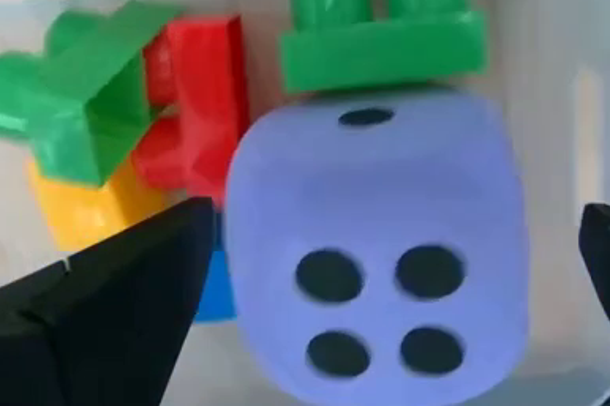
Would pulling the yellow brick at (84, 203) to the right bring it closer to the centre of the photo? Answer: yes
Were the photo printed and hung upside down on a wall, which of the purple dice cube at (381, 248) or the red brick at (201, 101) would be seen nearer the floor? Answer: the red brick
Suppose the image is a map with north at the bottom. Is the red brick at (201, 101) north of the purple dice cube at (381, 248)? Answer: no
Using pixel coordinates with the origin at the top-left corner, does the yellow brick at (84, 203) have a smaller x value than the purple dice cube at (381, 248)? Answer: yes
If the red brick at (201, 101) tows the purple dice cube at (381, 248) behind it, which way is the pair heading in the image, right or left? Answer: left
